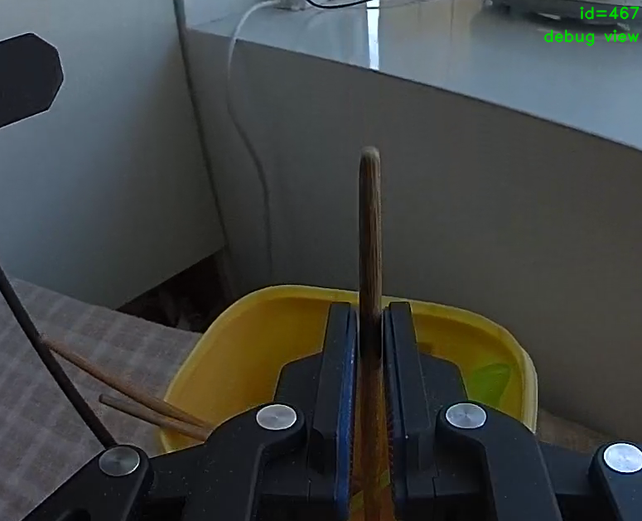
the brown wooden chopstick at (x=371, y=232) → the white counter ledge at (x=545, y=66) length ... 29.9 centimetres
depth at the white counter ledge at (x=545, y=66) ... 33.2 centimetres
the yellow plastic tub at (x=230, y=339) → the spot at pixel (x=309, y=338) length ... 4.2 centimetres
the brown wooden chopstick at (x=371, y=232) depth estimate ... 11.3 centimetres
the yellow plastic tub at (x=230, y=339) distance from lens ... 23.6 centimetres
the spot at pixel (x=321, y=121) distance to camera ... 41.6 centimetres
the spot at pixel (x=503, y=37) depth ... 39.5 centimetres
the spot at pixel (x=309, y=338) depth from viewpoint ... 25.7 centimetres
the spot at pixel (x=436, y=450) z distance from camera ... 7.7 centimetres
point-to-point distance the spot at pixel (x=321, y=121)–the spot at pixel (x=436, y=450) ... 37.0 centimetres
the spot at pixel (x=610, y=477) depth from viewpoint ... 6.0 centimetres
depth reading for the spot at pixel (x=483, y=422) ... 7.8 centimetres
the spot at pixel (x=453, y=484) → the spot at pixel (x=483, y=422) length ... 1.2 centimetres
